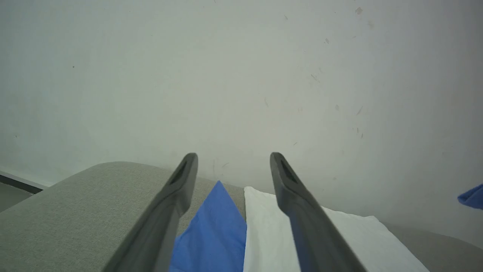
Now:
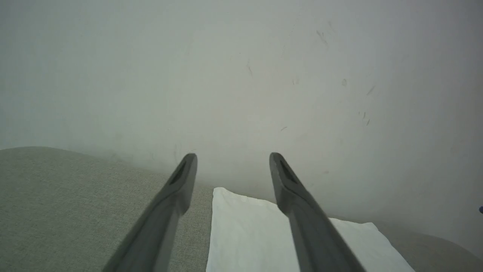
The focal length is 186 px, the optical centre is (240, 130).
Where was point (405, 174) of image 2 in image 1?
[402, 177]
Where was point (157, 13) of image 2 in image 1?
[204, 70]
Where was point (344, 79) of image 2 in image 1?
[336, 104]
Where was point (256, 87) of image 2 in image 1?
[272, 114]
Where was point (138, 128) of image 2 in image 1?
[188, 148]
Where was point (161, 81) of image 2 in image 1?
[206, 114]
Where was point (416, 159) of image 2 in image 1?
[409, 164]
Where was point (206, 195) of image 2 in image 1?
[241, 188]
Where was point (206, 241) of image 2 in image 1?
[244, 210]
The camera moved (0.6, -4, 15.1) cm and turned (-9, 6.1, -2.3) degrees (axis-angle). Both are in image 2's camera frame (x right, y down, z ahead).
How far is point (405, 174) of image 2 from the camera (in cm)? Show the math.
In image 1: (402, 177)
Lens distortion: too large to triangulate
Estimated depth ~ 45.1 cm
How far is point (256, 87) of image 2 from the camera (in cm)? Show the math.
In image 1: (272, 114)
Lens distortion: small
Corrected for the turn = (272, 114) rotated by (9, -6.1, 2.3) degrees = (254, 85)
Shift in x = 254 - 256 = -2 px, too small to triangulate
Estimated depth ~ 39.2 cm
